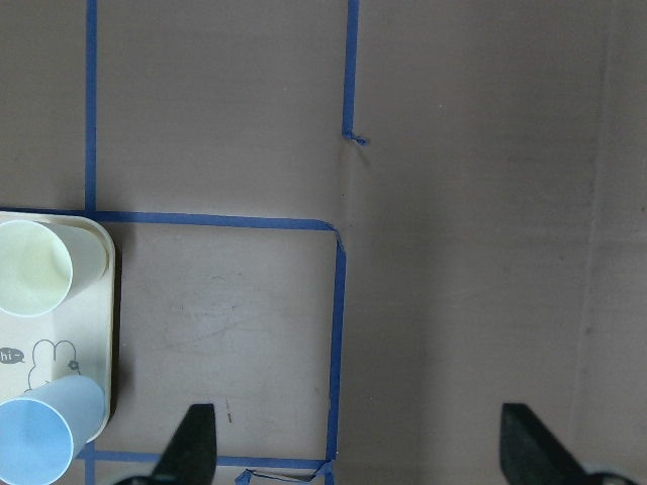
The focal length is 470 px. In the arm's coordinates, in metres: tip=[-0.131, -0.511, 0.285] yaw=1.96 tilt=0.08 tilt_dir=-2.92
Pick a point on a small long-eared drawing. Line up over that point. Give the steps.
Small long-eared drawing: pixel (52, 366)
Where the gripper would land: (337, 292)
Gap right in the image ≈ -0.281 m
Gap up in the image ≈ -0.068 m
Image right, in the arm's axes = (cos(yaw), sin(yaw)) = (cos(1.96), sin(1.96)) = (-0.379, 0.925)
Image up, in the arm's axes = (-sin(yaw), cos(yaw)) = (-0.925, -0.379)
Move = gap right · image right + gap up · image up = -0.281 · (-0.379, 0.925) + (-0.068) · (-0.925, -0.379) = (0.169, -0.234) m
New position = tip + move = (-0.131, -0.511) + (0.169, -0.234) = (0.038, -0.745) m
Length of the move = √(0.169² + (-0.234)²) = 0.289 m
Lined up to begin with (within 0.02 m)? 0.289 ≥ 0.02, so no
